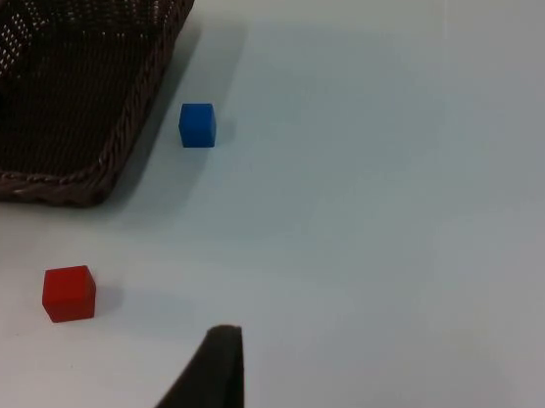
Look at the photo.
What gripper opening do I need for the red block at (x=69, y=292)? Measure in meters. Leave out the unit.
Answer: 0.036
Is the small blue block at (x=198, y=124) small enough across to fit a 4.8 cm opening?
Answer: yes
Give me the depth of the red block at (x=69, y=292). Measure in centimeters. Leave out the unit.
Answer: 41.9
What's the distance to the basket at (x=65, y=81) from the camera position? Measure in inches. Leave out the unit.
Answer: 23.6
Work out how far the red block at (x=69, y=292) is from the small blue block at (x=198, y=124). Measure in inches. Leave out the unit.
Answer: 7.4
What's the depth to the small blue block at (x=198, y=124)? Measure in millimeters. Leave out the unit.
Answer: 527
